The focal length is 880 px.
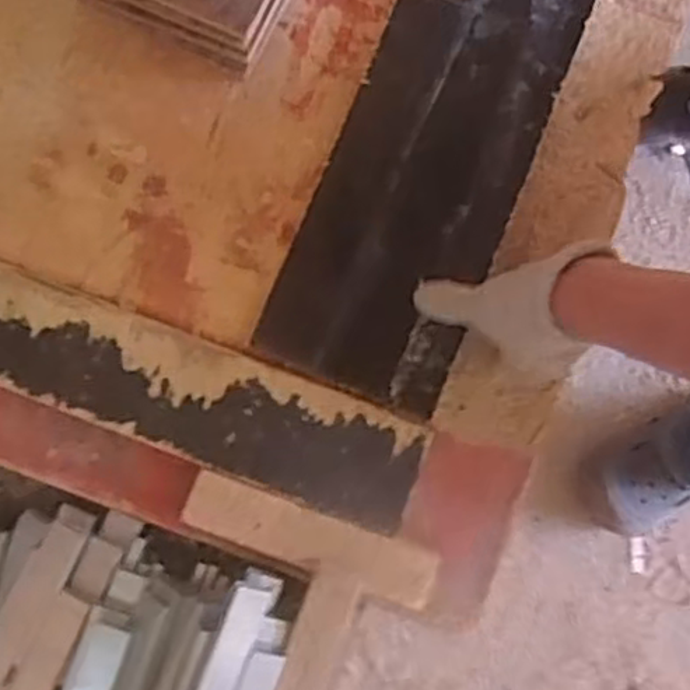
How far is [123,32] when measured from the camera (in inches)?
27.10

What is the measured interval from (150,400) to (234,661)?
194 mm

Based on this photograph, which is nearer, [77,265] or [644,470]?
[77,265]

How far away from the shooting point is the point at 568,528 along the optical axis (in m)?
1.355

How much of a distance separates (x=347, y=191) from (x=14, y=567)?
14.83 inches

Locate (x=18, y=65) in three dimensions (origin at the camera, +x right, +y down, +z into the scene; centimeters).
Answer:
(-26.9, -23.1, 70.7)

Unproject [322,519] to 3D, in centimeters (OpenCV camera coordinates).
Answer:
(-1.6, 12.8, 69.1)

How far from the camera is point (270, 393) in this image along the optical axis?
68.8 centimetres

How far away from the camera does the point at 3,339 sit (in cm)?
68.7

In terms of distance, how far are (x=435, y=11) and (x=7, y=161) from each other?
36.7 cm

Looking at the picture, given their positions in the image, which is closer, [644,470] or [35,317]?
[35,317]

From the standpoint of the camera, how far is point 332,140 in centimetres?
70.0

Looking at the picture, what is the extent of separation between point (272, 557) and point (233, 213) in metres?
0.265

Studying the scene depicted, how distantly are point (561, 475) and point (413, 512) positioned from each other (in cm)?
72.0

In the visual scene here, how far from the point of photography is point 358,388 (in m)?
0.687

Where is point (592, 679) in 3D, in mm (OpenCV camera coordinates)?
(357, 471, 1341)

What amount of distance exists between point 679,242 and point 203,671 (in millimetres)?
1008

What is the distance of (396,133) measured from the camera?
686 millimetres

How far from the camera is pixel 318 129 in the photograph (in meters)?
0.698

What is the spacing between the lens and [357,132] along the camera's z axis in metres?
0.687
